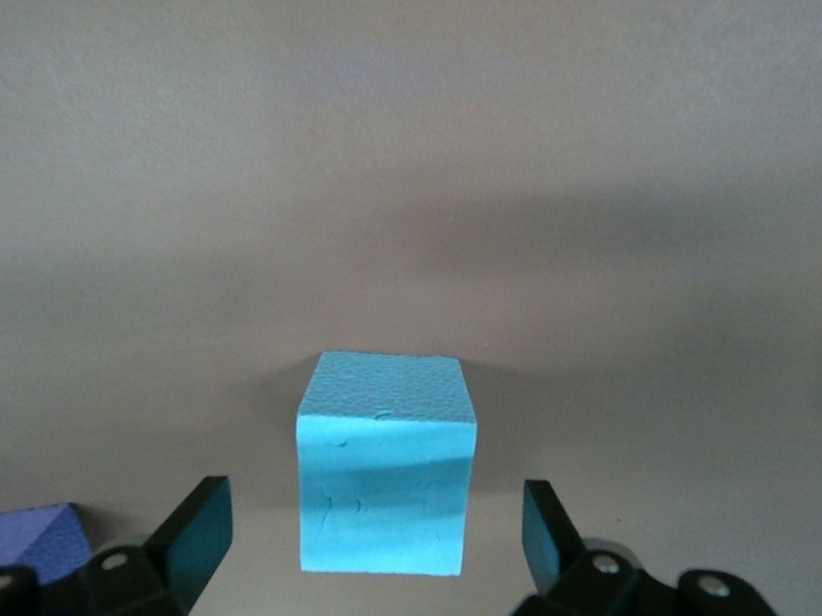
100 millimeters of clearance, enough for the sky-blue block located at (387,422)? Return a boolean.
True
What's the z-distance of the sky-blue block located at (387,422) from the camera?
About 0.162 meters.
